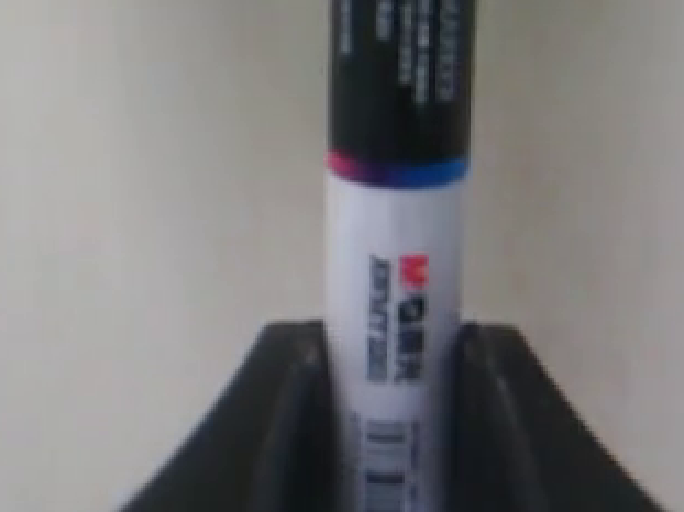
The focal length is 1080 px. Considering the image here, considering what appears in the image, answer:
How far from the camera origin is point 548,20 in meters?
0.136

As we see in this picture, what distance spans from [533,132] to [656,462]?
47mm

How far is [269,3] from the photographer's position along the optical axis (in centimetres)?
15.2

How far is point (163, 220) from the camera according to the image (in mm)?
172

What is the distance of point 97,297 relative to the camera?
182mm

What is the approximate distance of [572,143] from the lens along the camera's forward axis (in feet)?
0.457

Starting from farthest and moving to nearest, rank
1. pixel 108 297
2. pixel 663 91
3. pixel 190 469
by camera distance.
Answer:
pixel 108 297 → pixel 663 91 → pixel 190 469

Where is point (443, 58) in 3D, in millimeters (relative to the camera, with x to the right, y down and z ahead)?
(9, -18, 95)

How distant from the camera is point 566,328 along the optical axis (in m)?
0.147

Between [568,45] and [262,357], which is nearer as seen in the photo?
[262,357]

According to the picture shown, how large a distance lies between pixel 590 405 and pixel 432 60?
7.0 cm

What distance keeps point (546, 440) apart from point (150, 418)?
0.343 ft

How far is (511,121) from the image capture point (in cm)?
14.2

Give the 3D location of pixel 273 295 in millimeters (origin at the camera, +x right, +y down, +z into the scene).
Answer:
(-10, 6, 167)

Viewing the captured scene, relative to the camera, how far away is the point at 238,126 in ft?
0.527

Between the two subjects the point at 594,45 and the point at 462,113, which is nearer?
the point at 462,113

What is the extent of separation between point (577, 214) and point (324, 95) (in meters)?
0.039

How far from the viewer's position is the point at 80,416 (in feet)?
0.629

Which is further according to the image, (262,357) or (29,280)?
(29,280)

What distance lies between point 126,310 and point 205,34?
49 millimetres

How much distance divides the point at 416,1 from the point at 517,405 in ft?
0.122

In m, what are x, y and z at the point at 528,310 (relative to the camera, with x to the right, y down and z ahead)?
(0.026, 0.007, 0.149)

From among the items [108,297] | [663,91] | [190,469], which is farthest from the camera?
[108,297]
